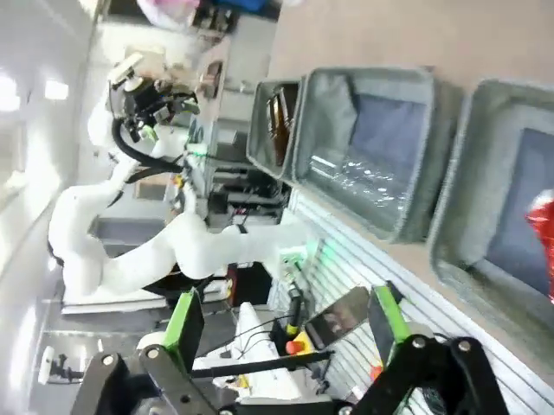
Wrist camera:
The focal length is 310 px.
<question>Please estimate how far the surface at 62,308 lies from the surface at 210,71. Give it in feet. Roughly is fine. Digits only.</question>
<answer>11</answer>
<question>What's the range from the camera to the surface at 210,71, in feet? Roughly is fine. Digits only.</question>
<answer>7</answer>
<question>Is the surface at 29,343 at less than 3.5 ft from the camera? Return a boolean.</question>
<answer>False</answer>
